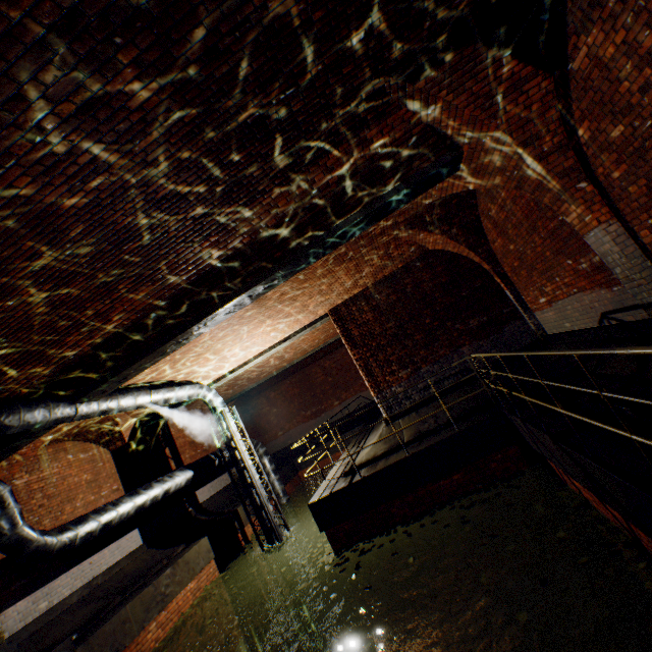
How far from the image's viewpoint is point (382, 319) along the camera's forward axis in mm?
10109

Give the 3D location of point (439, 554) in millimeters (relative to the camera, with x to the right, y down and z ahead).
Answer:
(2477, 4988, 7109)

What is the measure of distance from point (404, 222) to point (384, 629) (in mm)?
9304

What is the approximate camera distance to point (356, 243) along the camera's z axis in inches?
297

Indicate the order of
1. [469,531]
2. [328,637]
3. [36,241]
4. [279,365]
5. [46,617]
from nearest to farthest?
[36,241]
[469,531]
[46,617]
[328,637]
[279,365]

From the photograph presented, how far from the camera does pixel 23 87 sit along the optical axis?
2.11m

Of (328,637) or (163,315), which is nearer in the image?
(163,315)

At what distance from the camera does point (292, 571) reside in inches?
390

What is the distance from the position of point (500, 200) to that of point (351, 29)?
18.1 ft

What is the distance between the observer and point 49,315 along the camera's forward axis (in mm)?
4574

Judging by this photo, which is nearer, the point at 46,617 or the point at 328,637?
the point at 46,617

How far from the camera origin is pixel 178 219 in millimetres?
4133

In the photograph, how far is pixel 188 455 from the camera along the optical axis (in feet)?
48.8

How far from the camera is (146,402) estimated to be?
8.54 meters

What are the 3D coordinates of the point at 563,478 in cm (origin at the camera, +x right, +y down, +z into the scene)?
(401, 257, 549)

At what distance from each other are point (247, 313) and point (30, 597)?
8743 millimetres

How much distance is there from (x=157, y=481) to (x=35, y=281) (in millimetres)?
8072

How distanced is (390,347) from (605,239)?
19.6 ft

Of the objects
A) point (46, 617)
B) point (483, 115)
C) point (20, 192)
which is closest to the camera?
point (20, 192)

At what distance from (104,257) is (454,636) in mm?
9665

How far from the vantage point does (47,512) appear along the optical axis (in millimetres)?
9156

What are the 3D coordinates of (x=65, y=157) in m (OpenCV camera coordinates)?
(-2.18, -1.41, 2.73)

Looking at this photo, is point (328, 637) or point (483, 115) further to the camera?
point (328, 637)
